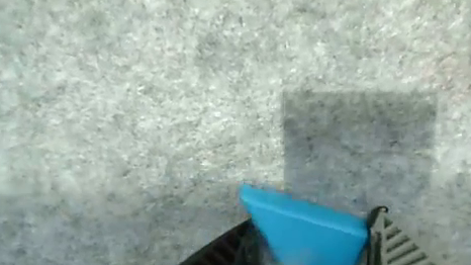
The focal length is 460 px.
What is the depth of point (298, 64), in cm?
10.4
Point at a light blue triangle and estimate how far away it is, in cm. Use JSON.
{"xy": [320, 240], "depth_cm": 11.3}
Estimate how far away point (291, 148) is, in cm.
11.1
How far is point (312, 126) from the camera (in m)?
0.11
